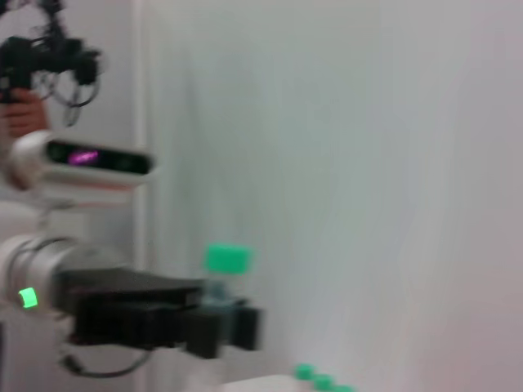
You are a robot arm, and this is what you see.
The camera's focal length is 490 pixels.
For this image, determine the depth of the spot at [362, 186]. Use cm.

~67.7 centimeters

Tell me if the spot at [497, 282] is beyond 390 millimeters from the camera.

yes

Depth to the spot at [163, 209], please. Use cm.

~144.1 centimeters

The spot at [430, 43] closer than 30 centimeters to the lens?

no

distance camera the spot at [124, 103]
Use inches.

~67.5 inches

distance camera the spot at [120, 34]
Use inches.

~67.1 inches

